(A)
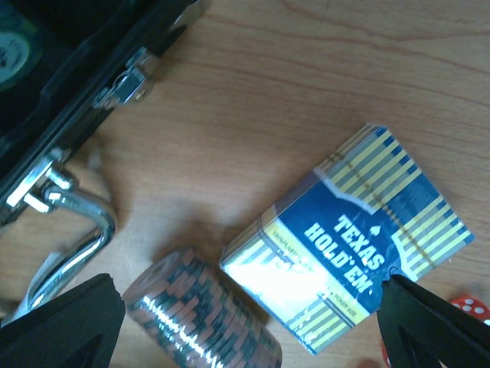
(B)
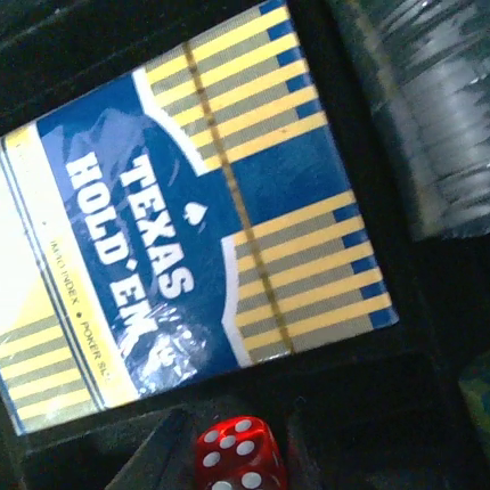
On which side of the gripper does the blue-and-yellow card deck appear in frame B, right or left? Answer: left
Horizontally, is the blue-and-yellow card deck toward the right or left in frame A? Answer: right
